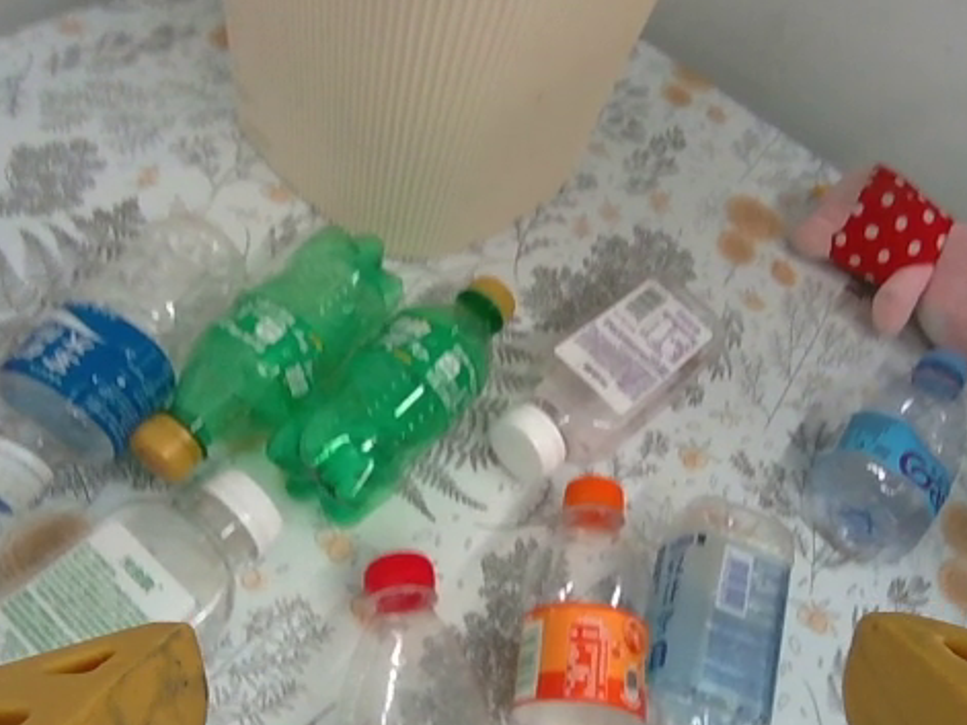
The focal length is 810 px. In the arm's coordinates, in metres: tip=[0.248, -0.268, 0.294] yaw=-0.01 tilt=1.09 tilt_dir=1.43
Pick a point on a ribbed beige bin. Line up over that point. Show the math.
Ribbed beige bin: at (434, 70)
Where the gripper would land: below the image
Error right in the image ≈ -0.006 m
Error up in the image ≈ 0.314 m
Image right, in the arm's axes = (cos(yaw), sin(yaw)) = (cos(-0.01), sin(-0.01)) = (1.000, -0.010)
Image up, in the arm's axes = (-sin(yaw), cos(yaw)) = (0.010, 1.000)
Move = error right × image right + error up × image up = -0.006 × (1.000, -0.010) + 0.314 × (0.010, 1.000) = (-0.003, 0.314) m
New position = tip + move = (0.248, -0.268) + (-0.003, 0.314) = (0.245, 0.046) m
Distance to move = √((-0.003)² + 0.314²) = 0.314 m
Already lined up (within 0.02 m)? 0.314 ≥ 0.02, so no
